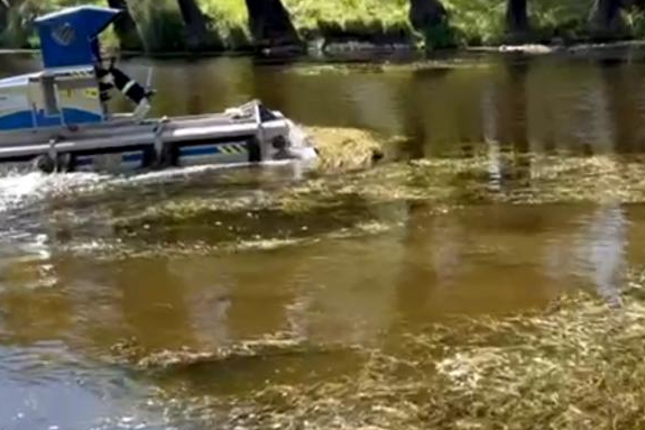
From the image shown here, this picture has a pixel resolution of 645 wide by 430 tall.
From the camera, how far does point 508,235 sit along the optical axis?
1264cm

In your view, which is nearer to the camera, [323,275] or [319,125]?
[323,275]

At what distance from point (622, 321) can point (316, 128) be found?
1074 cm

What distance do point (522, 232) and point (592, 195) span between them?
2028mm

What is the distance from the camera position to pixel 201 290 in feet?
36.5

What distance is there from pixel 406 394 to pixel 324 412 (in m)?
0.57

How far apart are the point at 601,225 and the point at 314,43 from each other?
24273 mm

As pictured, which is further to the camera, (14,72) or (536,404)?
(14,72)

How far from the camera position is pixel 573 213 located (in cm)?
1348

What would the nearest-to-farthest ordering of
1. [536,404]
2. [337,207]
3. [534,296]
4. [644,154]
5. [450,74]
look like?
[536,404], [534,296], [337,207], [644,154], [450,74]

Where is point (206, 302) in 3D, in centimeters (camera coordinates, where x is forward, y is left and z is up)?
(1068, 95, -72)

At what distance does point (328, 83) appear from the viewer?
27.2 meters

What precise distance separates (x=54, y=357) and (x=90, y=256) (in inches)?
126

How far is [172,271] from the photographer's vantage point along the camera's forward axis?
11.9 meters

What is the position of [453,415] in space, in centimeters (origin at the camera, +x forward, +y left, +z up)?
(768, -77, -118)

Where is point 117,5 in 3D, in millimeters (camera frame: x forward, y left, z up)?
(39259, 6234, 6371)

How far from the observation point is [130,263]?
1224 cm

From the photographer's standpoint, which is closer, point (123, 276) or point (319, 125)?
point (123, 276)

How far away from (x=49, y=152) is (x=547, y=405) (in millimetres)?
10186

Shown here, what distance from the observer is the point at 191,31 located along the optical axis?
3798 centimetres

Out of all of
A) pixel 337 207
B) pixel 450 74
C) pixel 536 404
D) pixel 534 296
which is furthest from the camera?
pixel 450 74

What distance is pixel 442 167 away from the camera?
16626 mm

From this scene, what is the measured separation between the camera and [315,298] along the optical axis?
10.6 metres
